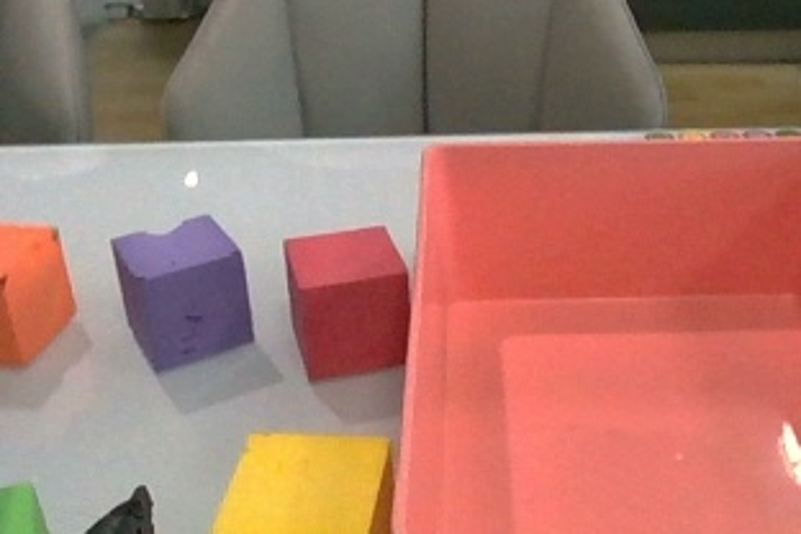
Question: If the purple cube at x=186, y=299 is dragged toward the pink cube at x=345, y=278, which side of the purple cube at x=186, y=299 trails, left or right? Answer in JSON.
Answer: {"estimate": "left"}

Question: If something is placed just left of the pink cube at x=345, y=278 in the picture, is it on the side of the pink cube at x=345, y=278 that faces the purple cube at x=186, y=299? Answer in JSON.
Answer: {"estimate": "yes"}

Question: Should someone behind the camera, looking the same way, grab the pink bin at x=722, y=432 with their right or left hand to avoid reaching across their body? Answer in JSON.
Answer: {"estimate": "right"}

